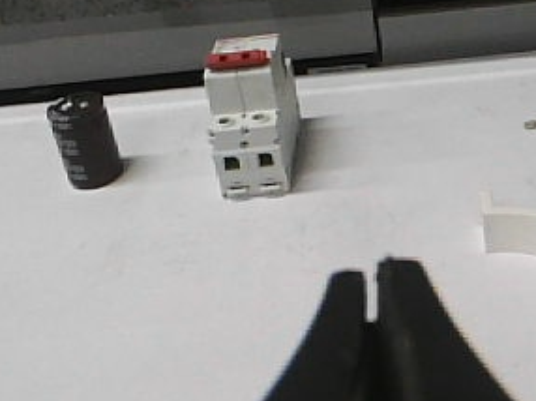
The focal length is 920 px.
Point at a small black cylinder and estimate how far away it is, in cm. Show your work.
Location: (79, 117)
Edge pixels: (70, 94), (101, 186)
Span in the image = √((101 - 70)² + (186 - 94)²) = 97 px
Physical span ≈ 5.3 cm
Distance from the camera = focal length · physical span / span in the image = 920 · 5.3 / 97 = 50.3 cm
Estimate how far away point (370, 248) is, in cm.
43.2
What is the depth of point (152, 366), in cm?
38.0
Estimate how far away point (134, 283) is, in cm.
43.0
